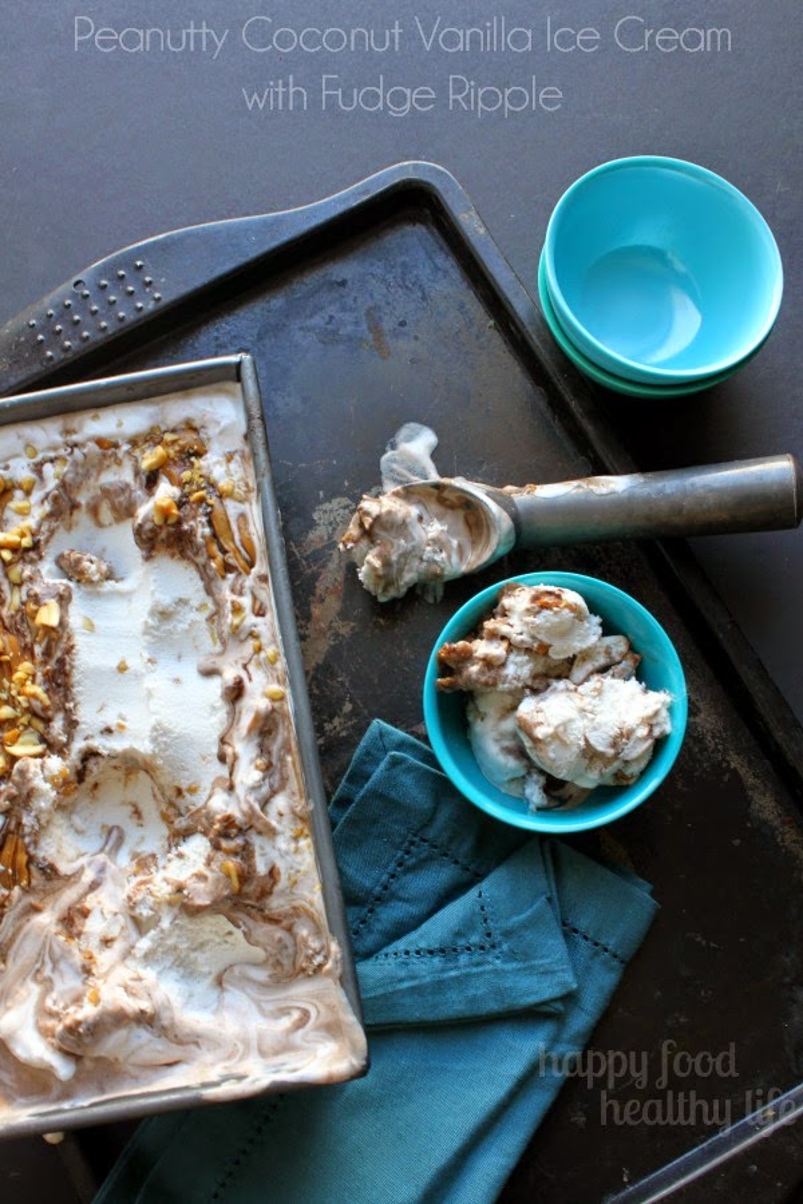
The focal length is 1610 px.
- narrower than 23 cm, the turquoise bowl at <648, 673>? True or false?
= True
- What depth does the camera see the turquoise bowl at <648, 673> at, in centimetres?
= 68.6
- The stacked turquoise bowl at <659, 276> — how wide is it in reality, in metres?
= 0.111
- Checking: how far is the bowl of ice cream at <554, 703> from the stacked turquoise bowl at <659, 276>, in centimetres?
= 21.0
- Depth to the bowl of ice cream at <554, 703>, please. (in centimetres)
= 66.5
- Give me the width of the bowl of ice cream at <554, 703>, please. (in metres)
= 0.112
